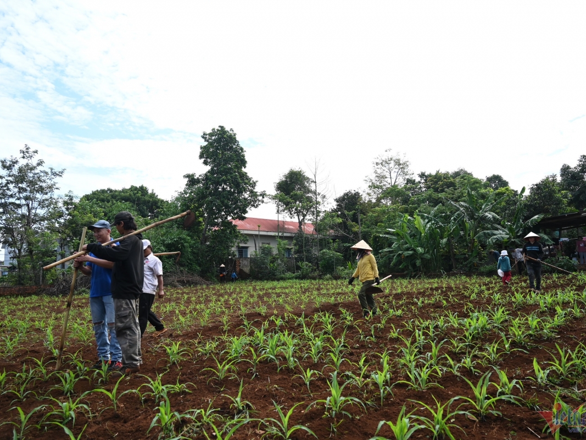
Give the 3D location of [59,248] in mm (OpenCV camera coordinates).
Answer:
(-13032, 1613, 21011)

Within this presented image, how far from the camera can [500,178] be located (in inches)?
1394

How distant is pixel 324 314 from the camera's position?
265 inches

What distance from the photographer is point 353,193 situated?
92.8ft

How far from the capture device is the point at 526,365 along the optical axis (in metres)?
3.72

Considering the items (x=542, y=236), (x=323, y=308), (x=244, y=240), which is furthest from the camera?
(x=244, y=240)

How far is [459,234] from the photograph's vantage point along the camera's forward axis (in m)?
16.4

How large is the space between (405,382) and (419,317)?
3.00 metres

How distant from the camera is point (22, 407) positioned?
3.47 meters

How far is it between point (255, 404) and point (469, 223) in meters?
15.5

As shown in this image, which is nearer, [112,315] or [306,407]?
[306,407]

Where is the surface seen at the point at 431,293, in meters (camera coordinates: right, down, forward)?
(3.56, 1.88, 9.36)

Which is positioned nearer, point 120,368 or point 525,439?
point 525,439

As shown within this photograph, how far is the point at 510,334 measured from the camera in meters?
4.51

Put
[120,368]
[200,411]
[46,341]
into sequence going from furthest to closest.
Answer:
[46,341]
[120,368]
[200,411]

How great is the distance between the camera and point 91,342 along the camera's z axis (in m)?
5.73

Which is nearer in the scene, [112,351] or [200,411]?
[200,411]

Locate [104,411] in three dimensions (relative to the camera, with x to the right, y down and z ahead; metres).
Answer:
(-1.65, 1.67, 3.28)

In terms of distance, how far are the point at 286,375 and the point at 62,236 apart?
18229 millimetres

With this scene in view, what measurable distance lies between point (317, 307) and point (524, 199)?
57.1ft

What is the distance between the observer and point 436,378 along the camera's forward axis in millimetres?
3586

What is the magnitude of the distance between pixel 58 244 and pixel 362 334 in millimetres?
18567

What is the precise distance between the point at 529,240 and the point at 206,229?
55.4 feet
